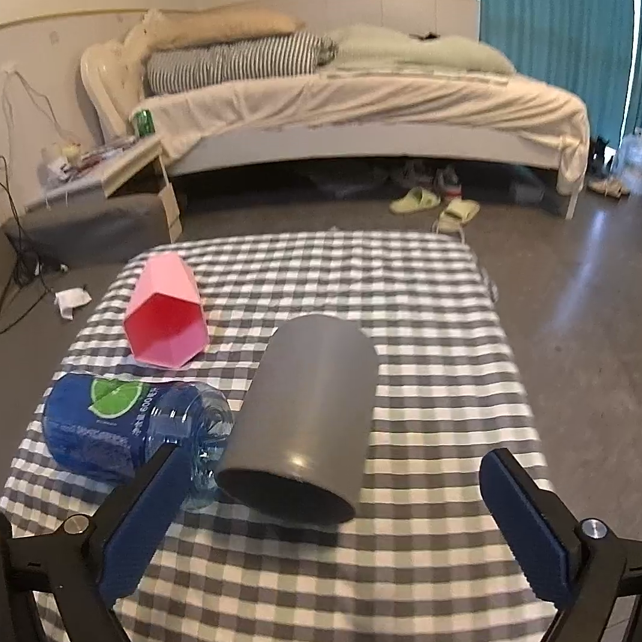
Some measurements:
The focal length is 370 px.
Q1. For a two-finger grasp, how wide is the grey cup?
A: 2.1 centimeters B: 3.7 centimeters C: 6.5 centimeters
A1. C

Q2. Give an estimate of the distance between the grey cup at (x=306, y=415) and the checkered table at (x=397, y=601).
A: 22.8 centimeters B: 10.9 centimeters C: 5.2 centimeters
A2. B

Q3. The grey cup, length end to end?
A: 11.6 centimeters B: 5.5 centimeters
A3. A

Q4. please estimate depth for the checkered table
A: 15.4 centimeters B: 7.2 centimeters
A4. A

